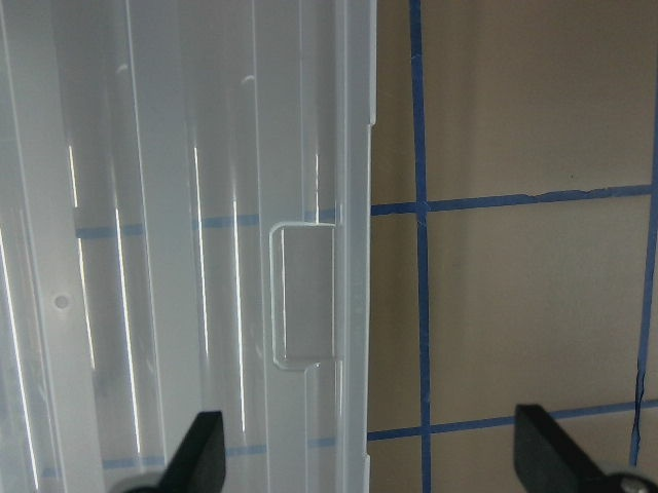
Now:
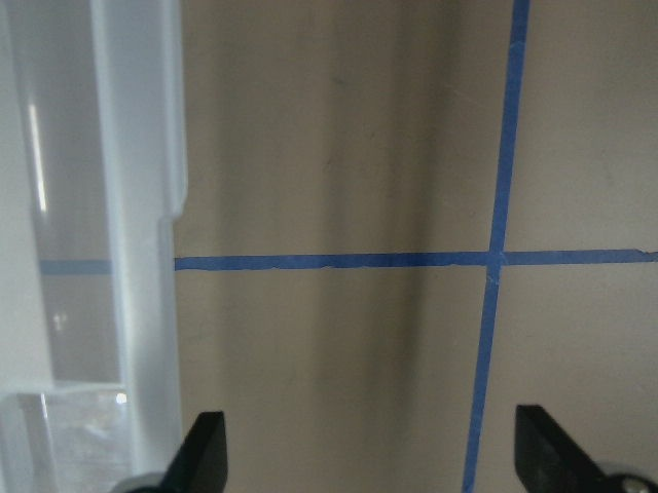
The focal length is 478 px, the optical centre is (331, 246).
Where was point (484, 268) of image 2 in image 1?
[415, 215]
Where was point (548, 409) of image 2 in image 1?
[478, 323]
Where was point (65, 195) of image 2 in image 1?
[116, 177]
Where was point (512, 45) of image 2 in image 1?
[413, 57]
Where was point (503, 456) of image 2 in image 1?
[449, 365]
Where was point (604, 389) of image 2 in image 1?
[518, 305]
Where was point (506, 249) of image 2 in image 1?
[428, 199]
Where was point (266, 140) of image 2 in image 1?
[253, 131]
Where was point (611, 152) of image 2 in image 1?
[492, 125]
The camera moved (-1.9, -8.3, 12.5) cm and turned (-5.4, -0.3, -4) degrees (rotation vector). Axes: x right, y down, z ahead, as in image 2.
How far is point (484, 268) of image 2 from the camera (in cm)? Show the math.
Match in image 1: (415, 215)
Lens distortion: small
Corrected for the turn = (415, 215) rotated by (5.4, 0.3, 4) degrees = (422, 175)
Shift in y = 175 - 268 = -93 px
Pixels from centre = 175 - 246 = -71 px
Depth = (focal length * move down - pixels from centre * move ahead) / shift = (478 * (-8.3) - (-71) * 12.5) / (-93) = (-3967.4 - (-887.5)) / (-93) = -3079.9 / (-93) = 33.1 cm
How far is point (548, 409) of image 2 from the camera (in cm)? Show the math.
Match in image 1: (478, 323)
Lens distortion: small
Corrected for the turn = (478, 323) rotated by (5.4, 0.3, 4) degrees = (475, 287)
Shift in y = 287 - 409 = -122 px
Pixels from centre = 287 - 246 = 41 px
Depth = (focal length * move down - pixels from centre * move ahead) / shift = (478 * (-8.3) - 41 * 12.5) / (-122) = (-3967.4 - 512.5) / (-122) = -4479.9 / (-122) = 36.7 cm
